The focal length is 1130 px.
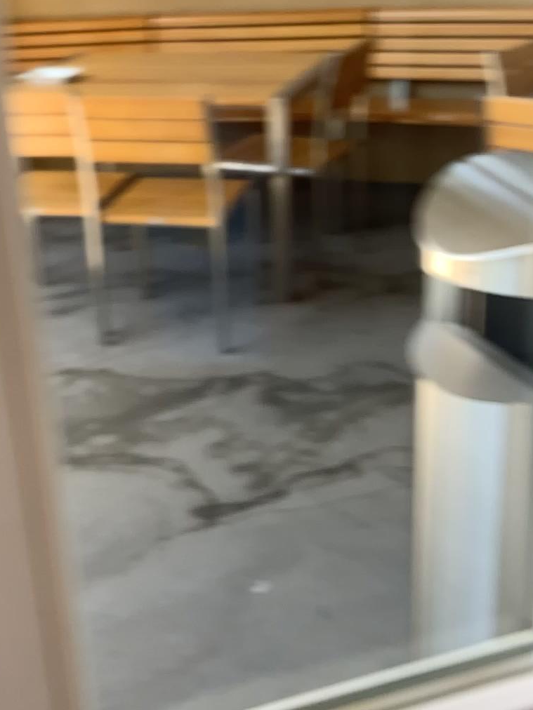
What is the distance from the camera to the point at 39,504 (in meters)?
0.61

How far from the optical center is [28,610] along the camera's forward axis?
63 centimetres

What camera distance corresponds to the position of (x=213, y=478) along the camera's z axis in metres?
3.02

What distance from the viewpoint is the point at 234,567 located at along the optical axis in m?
2.63

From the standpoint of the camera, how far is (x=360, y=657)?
138 cm

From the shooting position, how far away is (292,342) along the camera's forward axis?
3.77 m

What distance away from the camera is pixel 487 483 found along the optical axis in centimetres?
232

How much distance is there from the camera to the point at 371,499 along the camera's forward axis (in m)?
2.92

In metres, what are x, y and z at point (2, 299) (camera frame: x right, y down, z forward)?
(-0.13, -0.03, 0.55)

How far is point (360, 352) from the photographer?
3746 millimetres
